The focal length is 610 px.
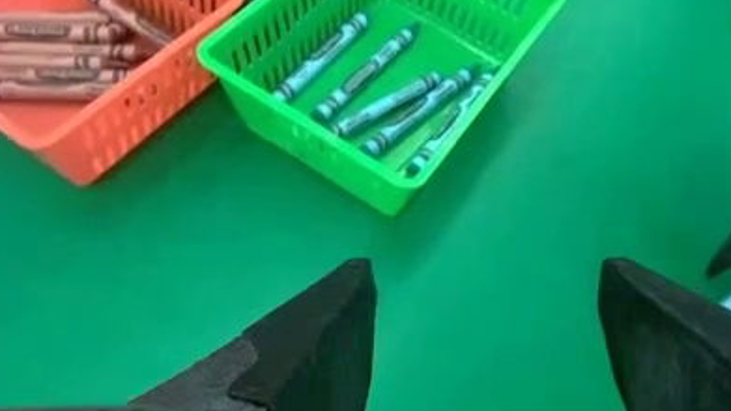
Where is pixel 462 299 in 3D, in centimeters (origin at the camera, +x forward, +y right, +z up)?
(28.0, 4.6, -4.4)

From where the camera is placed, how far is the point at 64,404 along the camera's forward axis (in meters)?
0.247

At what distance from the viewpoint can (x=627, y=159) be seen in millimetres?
327

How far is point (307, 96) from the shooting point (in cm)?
32.5

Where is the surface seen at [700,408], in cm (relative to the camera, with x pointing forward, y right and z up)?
(7.0, 4.1, -2.5)

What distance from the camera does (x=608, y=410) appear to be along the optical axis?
259 millimetres

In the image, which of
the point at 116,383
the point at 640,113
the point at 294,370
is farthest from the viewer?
the point at 640,113

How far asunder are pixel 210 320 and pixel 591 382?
16.9 centimetres

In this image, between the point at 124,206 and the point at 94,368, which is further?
the point at 124,206

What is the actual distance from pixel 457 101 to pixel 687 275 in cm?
15.1

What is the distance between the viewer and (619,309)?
0.307 ft

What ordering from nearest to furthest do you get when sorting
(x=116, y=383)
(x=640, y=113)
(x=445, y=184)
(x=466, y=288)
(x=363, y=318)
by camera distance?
(x=363, y=318), (x=116, y=383), (x=466, y=288), (x=445, y=184), (x=640, y=113)

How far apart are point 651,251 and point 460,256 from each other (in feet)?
0.334

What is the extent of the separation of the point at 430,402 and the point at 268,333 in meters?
0.194

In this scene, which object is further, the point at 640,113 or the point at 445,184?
the point at 640,113

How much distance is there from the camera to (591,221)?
12.03 inches

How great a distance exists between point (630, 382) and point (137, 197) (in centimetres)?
25.2

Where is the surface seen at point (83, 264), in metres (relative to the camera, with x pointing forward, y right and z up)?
(0.276, -0.120, -0.025)

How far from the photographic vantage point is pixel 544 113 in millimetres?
338

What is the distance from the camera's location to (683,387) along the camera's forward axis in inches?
2.92

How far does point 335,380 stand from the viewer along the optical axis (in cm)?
8.1

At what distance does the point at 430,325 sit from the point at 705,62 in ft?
0.861
